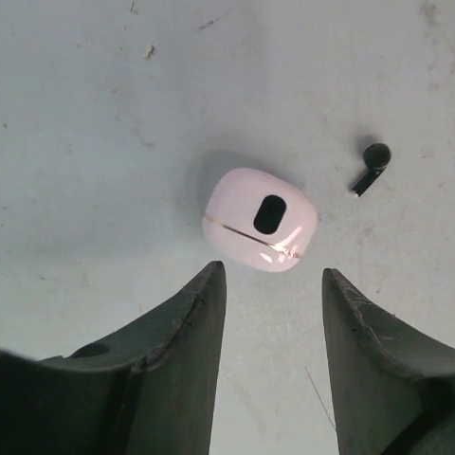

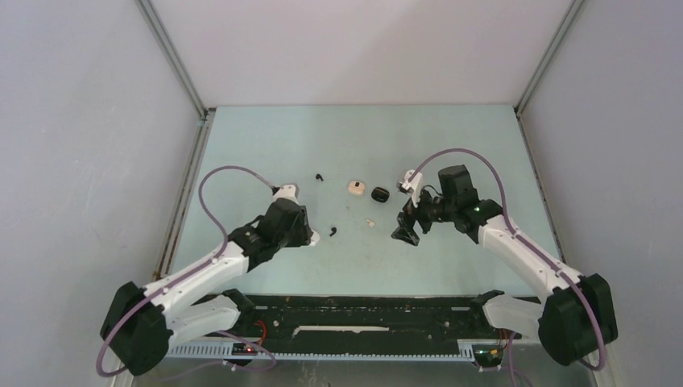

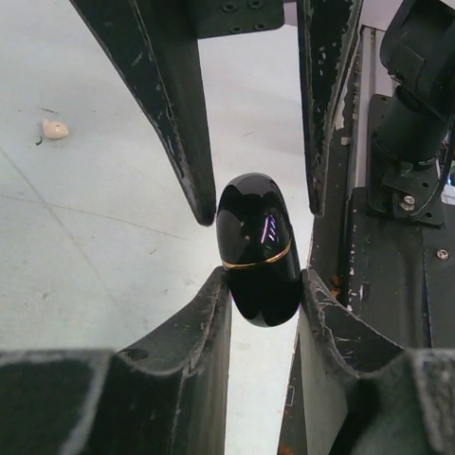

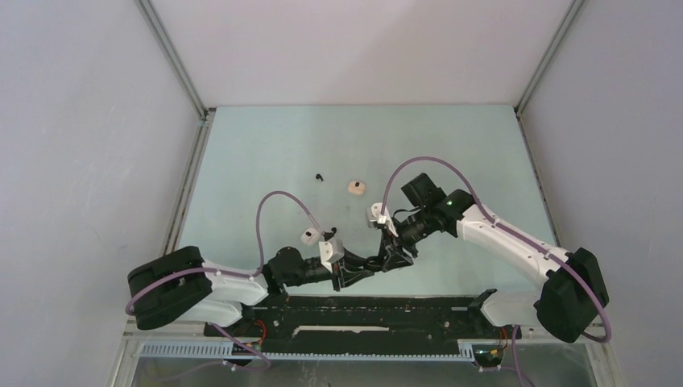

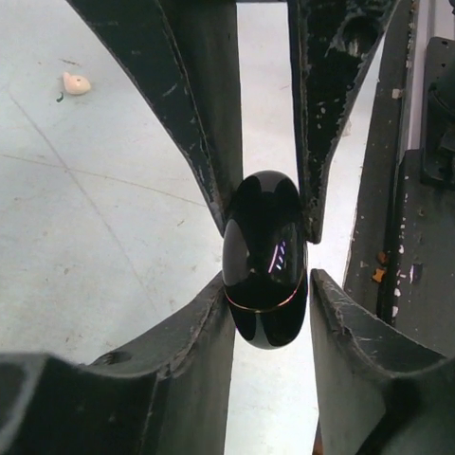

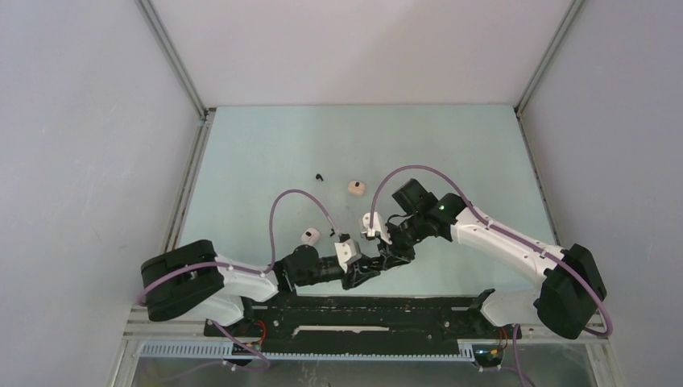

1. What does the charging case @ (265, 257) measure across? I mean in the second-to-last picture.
approximately 2.4 cm
